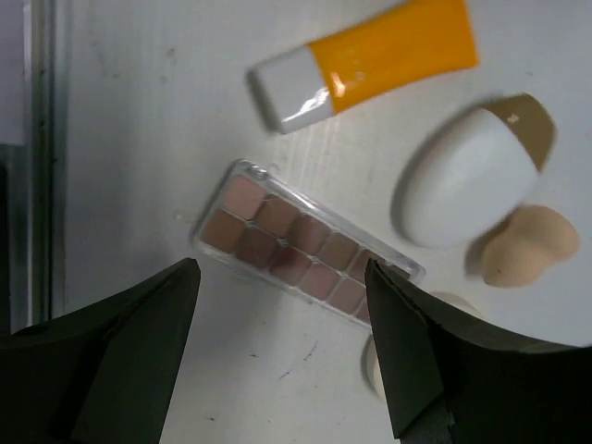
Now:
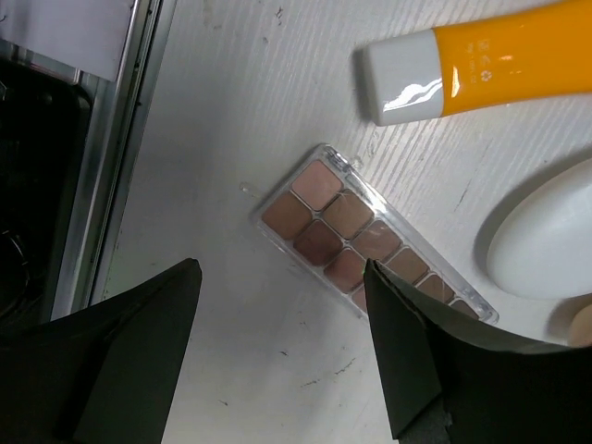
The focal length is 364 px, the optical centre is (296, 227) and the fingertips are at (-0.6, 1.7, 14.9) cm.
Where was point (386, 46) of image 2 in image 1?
[274, 67]
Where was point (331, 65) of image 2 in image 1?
[229, 89]
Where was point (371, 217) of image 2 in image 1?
[298, 214]
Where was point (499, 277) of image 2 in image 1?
[417, 237]
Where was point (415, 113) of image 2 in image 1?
[312, 117]
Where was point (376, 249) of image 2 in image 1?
[311, 240]
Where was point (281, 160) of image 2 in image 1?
[205, 183]
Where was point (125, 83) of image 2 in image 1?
[35, 143]
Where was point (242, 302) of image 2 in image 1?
[203, 320]
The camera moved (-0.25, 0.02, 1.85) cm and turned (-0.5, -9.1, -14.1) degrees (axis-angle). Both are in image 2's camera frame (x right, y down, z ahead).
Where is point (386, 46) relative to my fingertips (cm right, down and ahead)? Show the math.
Match in image 1: (274, 67)
Lens distortion: small
With the camera's turn undone = (274, 67) rotated by (0.5, 9.1, 14.1) degrees = (372, 68)
Disparity in y = 68 - 46 = 22 px
Pixels from centre = 68 - 227 = -159 px
Depth = (focal length * move down - pixels from centre * move ahead) / disparity = (364 * 0.02 - (-159) * 1.85) / 22 = (7.28 - (-294.15)) / 22 = 301.43 / 22 = 13.7 cm
Right of the camera = (x - centre x) * depth / focal length = (386 - 296) * 13.7 / 364 = 3.4 cm
Down from the camera = (y - centre y) * depth / focal length = (46 - 227) * 13.7 / 364 = -6.8 cm
Offset = (right, down, depth) - fingertips = (3.4, -6.8, 13.7) - (-0.6, 1.7, 14.9) = (4.0, -8.5, -1.2) cm
Would the fingertips close on that exact spot? no
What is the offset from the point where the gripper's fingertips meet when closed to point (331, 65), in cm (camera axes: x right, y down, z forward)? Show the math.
Match in image 1: (229, 89)
Lens distortion: small
With the camera's turn undone = (229, 89) rotated by (0.5, 9.1, 14.1) degrees = (322, 82)
Disparity in y = 82 - 65 = 17 px
Pixels from centre = 82 - 227 = -145 px
Depth = (focal length * move down - pixels from centre * move ahead) / disparity = (364 * 0.02 - (-145) * 1.85) / 17 = (7.28 - (-268.25)) / 17 = 275.53 / 17 = 16.2 cm
Right of the camera = (x - centre x) * depth / focal length = (331 - 296) * 16.2 / 364 = 1.6 cm
Down from the camera = (y - centre y) * depth / focal length = (65 - 227) * 16.2 / 364 = -7.2 cm
Offset = (right, down, depth) - fingertips = (1.6, -7.2, 16.2) - (-0.6, 1.7, 14.9) = (2.2, -8.9, 1.3) cm
Would the fingertips close on that exact spot? no
